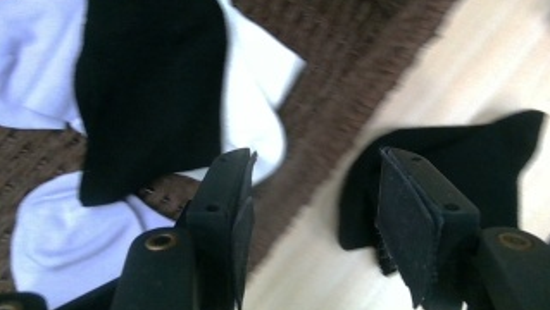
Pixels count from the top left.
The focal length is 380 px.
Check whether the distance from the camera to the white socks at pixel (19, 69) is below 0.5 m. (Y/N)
Y
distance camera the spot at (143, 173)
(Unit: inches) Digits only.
8.7
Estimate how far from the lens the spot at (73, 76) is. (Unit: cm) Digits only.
20.7
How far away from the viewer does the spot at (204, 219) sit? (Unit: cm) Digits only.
7.1
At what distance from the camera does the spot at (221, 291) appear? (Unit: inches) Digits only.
2.9
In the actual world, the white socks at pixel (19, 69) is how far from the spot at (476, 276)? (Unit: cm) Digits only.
25.6
